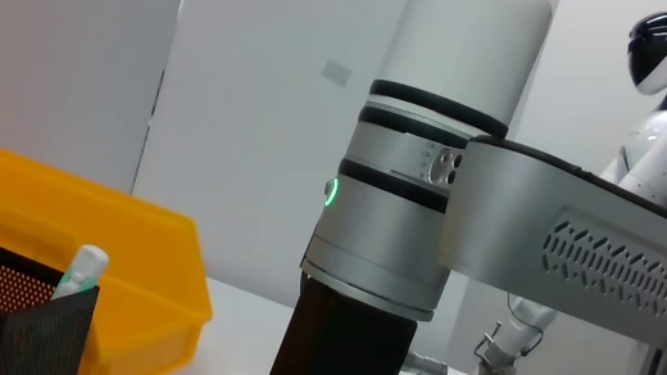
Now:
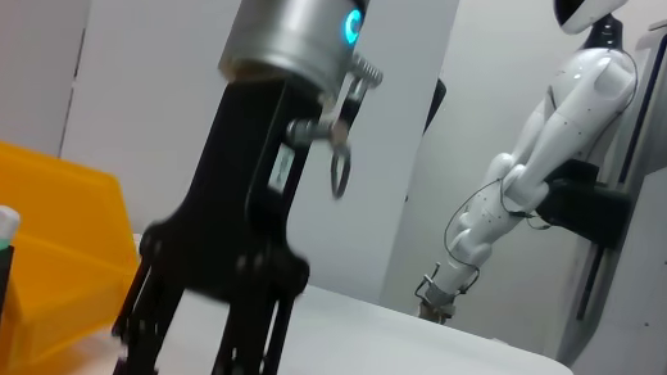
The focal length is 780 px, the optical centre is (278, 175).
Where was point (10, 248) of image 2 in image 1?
[96, 288]
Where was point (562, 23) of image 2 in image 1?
[637, 83]
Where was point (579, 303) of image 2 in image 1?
[647, 374]
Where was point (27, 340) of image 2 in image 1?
out of view
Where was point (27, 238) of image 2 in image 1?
[103, 275]
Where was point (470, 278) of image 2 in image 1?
[532, 340]
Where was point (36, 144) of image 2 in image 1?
[110, 181]
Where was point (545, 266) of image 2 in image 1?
[611, 332]
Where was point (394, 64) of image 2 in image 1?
hidden
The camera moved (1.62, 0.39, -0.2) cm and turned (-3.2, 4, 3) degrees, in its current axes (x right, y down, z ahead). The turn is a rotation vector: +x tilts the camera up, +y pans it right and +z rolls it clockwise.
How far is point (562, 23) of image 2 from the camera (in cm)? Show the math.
Match in image 1: (637, 83)
Lens distortion: small
Without the rotation = (637, 83) rotated by (3.2, -4, -3) degrees = (569, 25)
Parallax in x = 569 - 562 = 7 px, too small to triangulate
Estimated depth ~ 198.3 cm
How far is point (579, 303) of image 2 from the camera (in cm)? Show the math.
Match in image 1: (647, 374)
Lens distortion: small
Without the rotation = (647, 374) rotated by (3.2, -4, -3) degrees = (587, 306)
Parallax in x = 587 - 579 = 8 px, too small to triangulate
Estimated depth ~ 195.7 cm
